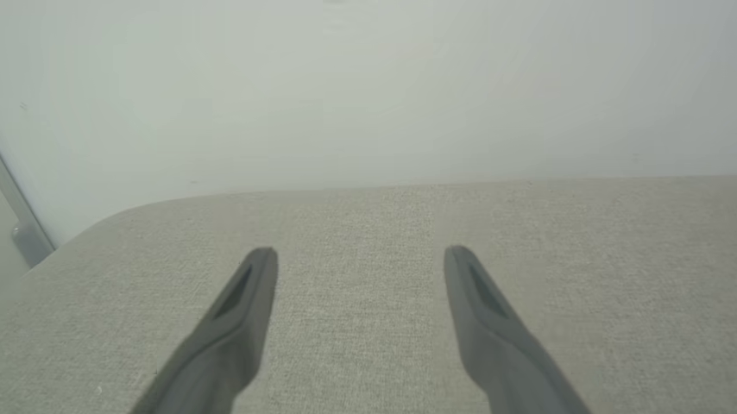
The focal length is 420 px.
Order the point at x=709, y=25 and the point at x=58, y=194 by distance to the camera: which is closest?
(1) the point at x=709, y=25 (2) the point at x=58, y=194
1
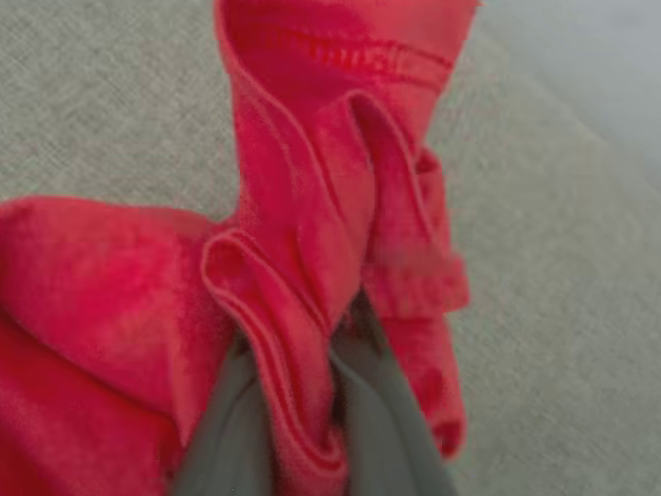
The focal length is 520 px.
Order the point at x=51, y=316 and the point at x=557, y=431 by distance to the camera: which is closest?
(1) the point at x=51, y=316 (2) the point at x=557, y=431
1
